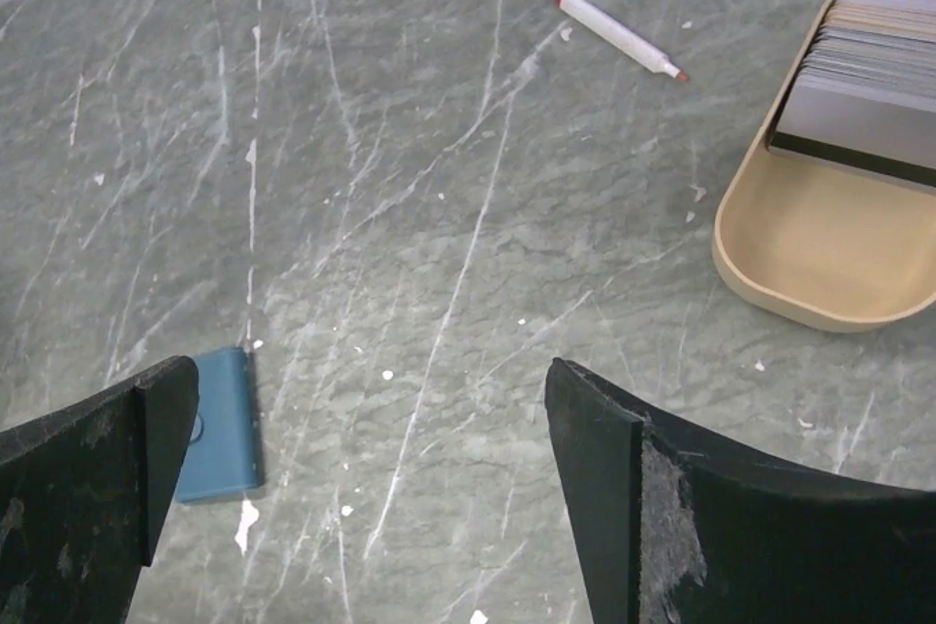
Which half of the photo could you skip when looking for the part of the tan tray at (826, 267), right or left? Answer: left
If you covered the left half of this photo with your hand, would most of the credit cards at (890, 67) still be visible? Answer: yes
